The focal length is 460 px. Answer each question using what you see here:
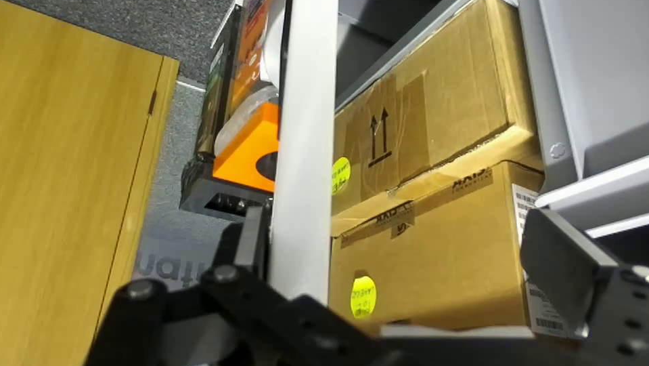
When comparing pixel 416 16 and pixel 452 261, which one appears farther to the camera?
pixel 416 16

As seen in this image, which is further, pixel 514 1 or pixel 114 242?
pixel 114 242

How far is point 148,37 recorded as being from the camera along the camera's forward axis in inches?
67.07

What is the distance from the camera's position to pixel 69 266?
1.38 metres

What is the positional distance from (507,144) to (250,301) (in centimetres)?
44.8

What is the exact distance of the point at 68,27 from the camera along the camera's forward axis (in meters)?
1.64

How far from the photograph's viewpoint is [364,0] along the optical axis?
1.09 metres

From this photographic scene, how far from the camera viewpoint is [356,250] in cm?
73.8

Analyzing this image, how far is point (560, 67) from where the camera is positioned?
1.462ft

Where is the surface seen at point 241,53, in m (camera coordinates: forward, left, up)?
(1.250, 0.229, 0.354)

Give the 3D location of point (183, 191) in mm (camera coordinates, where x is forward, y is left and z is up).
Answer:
(1387, 429, -25)

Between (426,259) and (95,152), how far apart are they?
1.32 m

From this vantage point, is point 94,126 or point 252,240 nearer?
point 252,240

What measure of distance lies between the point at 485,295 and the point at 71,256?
4.267 ft

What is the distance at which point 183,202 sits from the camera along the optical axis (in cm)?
136.3

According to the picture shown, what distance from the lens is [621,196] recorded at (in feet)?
1.22

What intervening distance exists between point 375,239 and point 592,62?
0.38 meters
